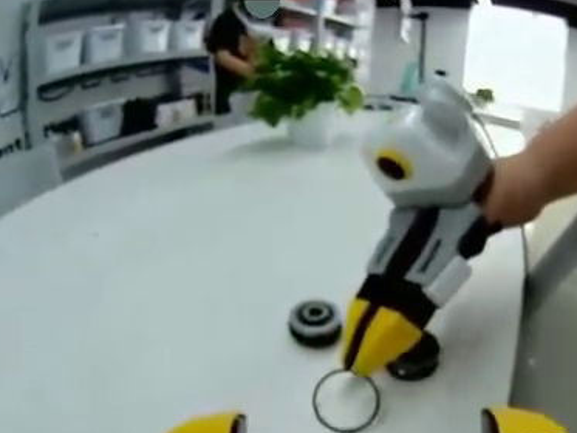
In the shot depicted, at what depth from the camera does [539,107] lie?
357.0 cm

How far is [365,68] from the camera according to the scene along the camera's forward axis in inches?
167.07

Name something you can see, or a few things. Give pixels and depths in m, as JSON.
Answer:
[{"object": "potted plant", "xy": [300, 81], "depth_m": 0.832}]

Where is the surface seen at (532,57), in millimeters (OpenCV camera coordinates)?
(3323, -2519, 3422)

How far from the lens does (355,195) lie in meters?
0.546

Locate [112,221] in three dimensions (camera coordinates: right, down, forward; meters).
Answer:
(-0.324, -0.001, 0.541)

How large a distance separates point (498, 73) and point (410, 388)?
5166mm

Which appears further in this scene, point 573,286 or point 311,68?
point 311,68

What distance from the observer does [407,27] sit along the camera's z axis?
5.754ft

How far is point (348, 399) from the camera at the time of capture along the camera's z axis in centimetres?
19.5

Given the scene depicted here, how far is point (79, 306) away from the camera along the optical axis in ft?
1.042

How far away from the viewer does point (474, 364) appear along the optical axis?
20.5 cm

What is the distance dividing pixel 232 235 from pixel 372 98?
196.7 centimetres

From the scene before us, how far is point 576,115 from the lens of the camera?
0.635 feet

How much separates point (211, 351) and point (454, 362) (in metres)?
0.196

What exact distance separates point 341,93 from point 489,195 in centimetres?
71.5

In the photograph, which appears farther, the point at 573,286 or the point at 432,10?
the point at 432,10

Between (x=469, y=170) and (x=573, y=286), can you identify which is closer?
(x=469, y=170)
